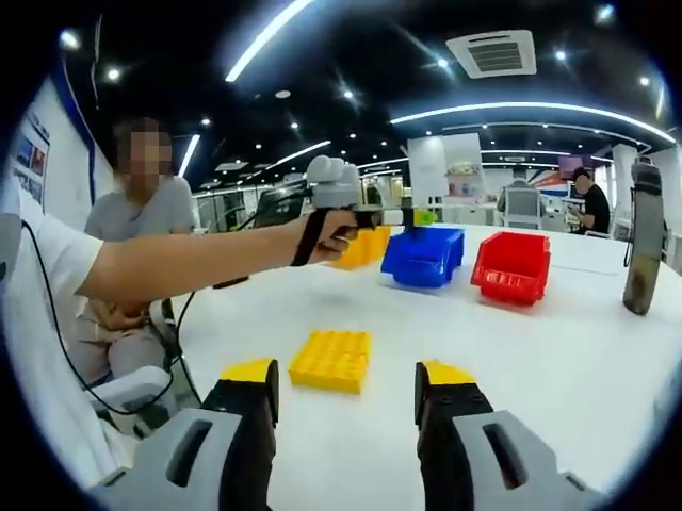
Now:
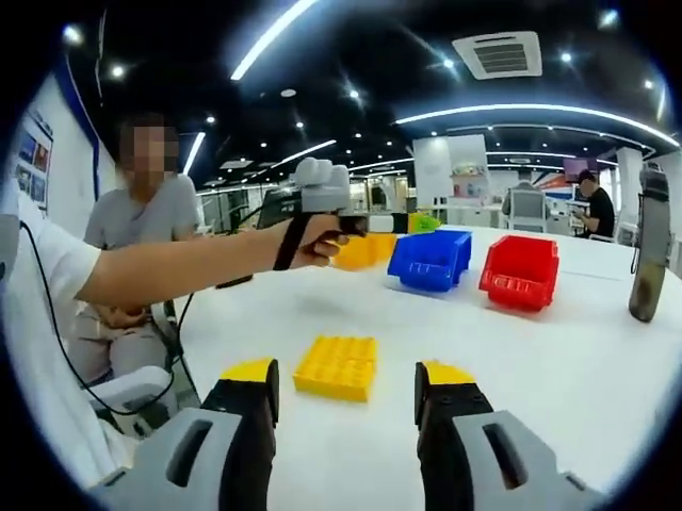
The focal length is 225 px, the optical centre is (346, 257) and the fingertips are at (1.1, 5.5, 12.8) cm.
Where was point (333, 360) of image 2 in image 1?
[327, 354]
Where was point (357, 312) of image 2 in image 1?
[351, 308]
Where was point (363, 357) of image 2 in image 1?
[357, 350]
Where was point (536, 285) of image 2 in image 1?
[528, 280]
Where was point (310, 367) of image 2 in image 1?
[305, 361]
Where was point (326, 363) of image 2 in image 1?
[320, 357]
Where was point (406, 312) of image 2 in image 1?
[399, 308]
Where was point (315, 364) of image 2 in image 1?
[310, 358]
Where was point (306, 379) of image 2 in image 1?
[301, 372]
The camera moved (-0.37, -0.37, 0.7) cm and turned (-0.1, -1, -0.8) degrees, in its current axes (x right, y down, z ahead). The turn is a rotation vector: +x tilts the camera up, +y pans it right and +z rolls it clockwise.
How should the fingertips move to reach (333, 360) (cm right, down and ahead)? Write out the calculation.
Match in image 1: (327, 354)
Lens distortion: small
Corrected for the turn = (327, 354) rotated by (0.1, 1, 0.8) degrees = (330, 353)
Disparity in y = 353 - 360 = -7 px, too small to triangulate
Estimated depth ~ 18.3 cm
Right of the camera ~ -1.1 cm
Down from the camera ~ 9.1 cm
From the fingertips = (right, down, depth) - fingertips = (-1.1, 9.1, 18.3) - (1.1, 5.5, 12.8) = (-2.2, 3.6, 5.5) cm
Between the fingers? no
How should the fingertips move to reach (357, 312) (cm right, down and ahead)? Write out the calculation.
Match in image 1: (351, 308)
Lens distortion: small
Corrected for the turn = (351, 308) rotated by (0.1, 1, 0.8) degrees = (354, 308)
Disparity in y = 308 - 312 = -4 px, too small to triangulate
Estimated depth ~ 31.0 cm
Right of the camera = (x - centre x) * depth / focal length = (357 - 346) * 31.0 / 225 = 1.5 cm
Down from the camera = (y - centre y) * depth / focal length = (312 - 257) * 31.0 / 225 = 7.6 cm
From the fingertips = (right, down, depth) - fingertips = (1.5, 7.6, 31.0) - (1.1, 5.5, 12.8) = (0.4, 2.1, 18.2) cm
Between the fingers? no
